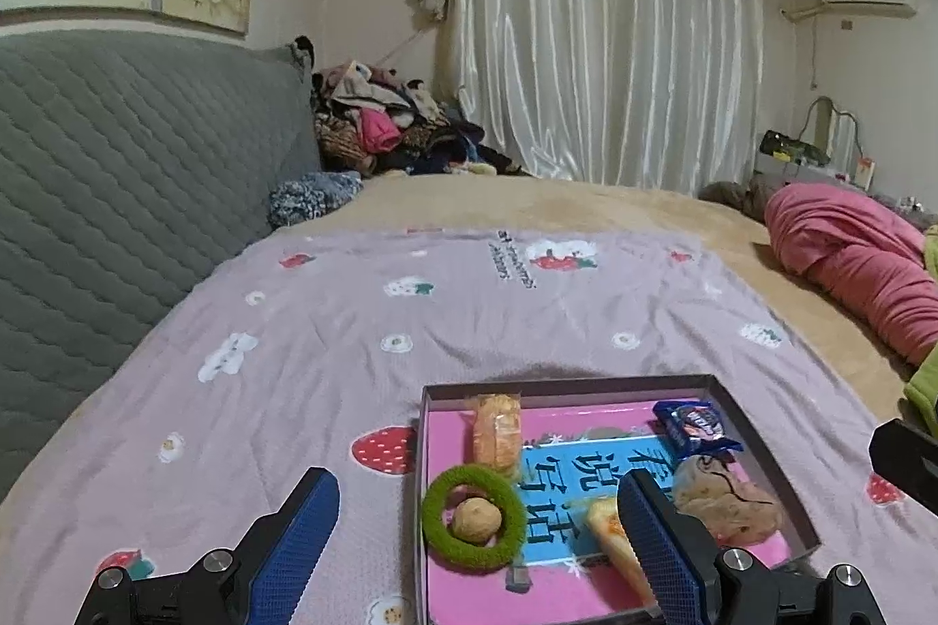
Q: What does the tan walnut measure across? Report lengths in centimetres. Tell me briefly.
A: Measured across, the tan walnut comes to 3.4 cm.
Q: From the camera, how far is the tan walnut? Report lengths in centimetres. Tell me briefly.
A: The distance between the lens and the tan walnut is 27.4 cm.
